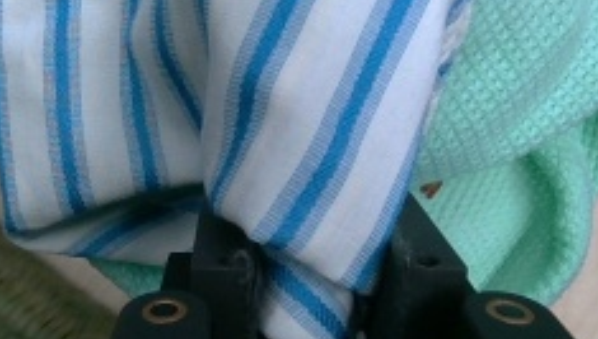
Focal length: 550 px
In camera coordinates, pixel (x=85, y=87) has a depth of 9.2 centimetres.
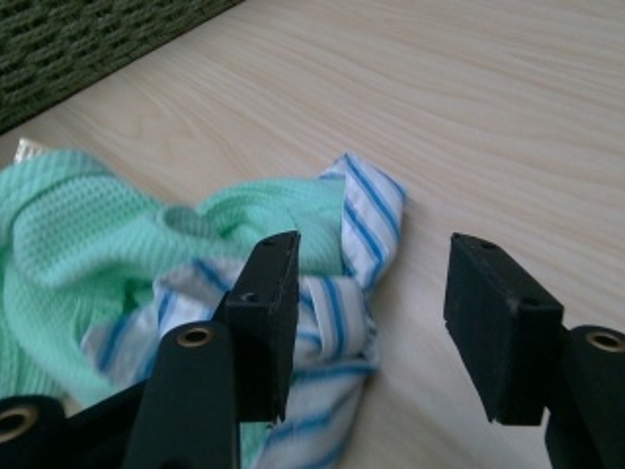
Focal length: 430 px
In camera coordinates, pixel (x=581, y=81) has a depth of 22.1 centimetres.
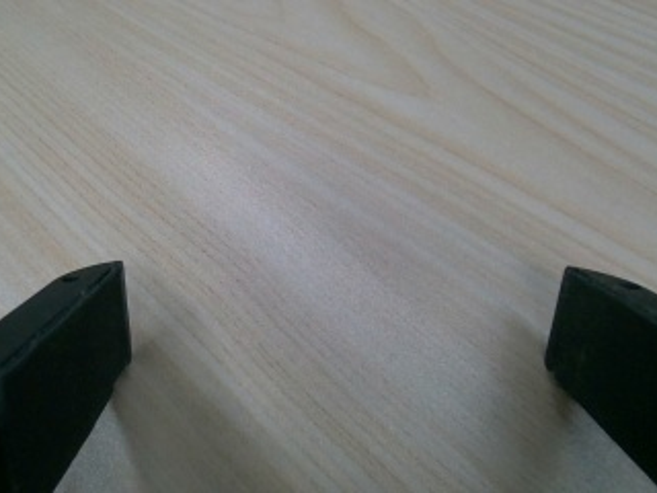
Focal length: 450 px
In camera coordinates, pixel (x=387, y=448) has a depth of 9.0 centimetres.
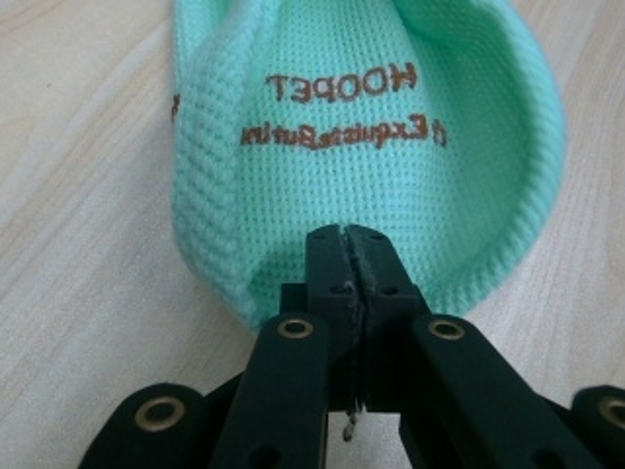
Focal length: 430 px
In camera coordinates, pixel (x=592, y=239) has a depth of 13.1 centimetres.
